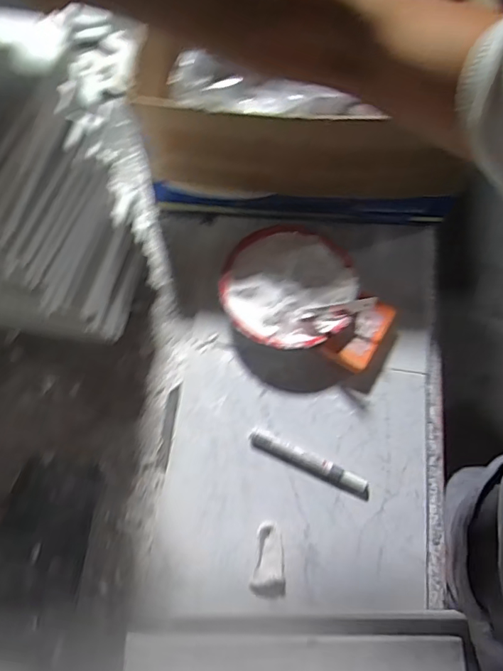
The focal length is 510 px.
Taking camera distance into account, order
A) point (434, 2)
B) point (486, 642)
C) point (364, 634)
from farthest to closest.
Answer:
point (364, 634), point (486, 642), point (434, 2)

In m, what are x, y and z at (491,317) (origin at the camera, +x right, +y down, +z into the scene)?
(0.759, -0.057, 1.620)

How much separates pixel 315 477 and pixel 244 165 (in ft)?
1.228

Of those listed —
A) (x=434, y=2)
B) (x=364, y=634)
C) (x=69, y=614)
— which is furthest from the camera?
(x=69, y=614)

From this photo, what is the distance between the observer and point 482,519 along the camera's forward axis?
0.474 meters

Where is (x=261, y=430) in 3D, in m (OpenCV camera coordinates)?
(0.012, 0.113, 0.614)

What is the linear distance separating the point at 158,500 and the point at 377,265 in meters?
0.419

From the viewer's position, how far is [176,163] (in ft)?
2.012

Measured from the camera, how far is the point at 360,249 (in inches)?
28.02

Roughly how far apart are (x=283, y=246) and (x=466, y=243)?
42.58 inches

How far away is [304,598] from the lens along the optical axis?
549mm

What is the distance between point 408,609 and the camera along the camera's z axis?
0.546 m

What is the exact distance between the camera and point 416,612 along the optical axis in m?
0.543

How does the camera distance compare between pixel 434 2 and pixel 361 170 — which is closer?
pixel 434 2

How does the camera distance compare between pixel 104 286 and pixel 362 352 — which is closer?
pixel 104 286

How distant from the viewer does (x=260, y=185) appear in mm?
645

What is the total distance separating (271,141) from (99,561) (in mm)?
499

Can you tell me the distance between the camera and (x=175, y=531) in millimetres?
578

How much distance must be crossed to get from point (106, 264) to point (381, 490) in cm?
40.2

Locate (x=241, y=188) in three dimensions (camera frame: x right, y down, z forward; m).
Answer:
(-0.012, -0.187, 0.650)

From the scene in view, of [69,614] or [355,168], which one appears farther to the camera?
[355,168]

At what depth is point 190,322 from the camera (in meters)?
0.664

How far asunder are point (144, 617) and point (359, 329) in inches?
15.88
